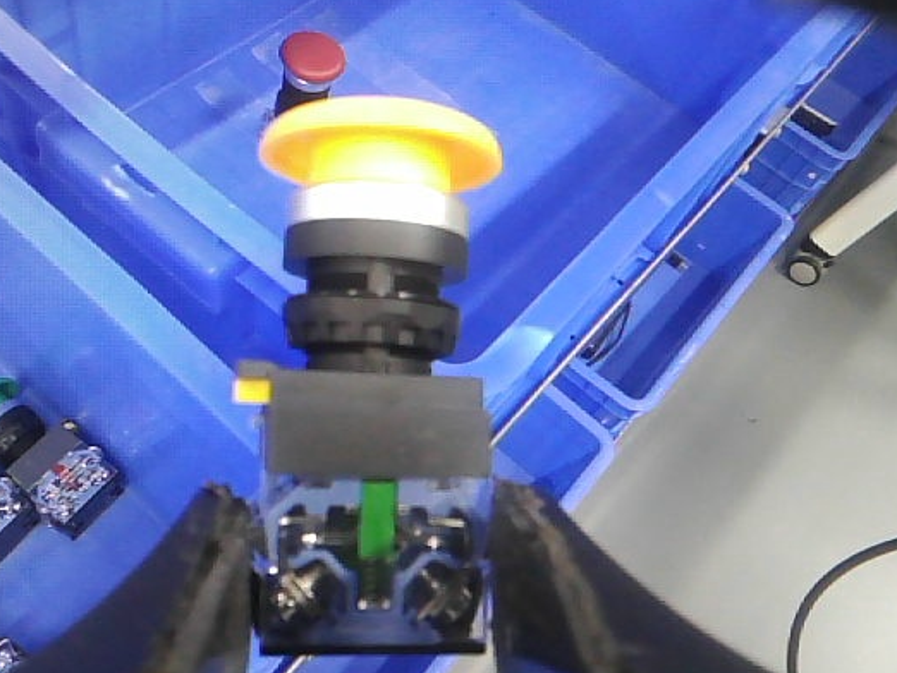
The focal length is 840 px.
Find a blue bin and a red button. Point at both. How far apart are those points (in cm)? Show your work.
Blue bin: pixel (128, 93), depth ≈ 49.7 cm
Red button: pixel (315, 59), depth ≈ 49.7 cm
Gap in the image plane ≈ 11.1 cm
Depth gap = 49.7 − 49.7 = 0.0 cm
Total distance = √(gap in the image plane² + depth gap²) = √(11.1² + 0.0²) = 11.1 cm
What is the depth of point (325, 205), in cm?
12.7
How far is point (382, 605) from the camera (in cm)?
11.8
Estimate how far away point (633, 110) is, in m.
0.61
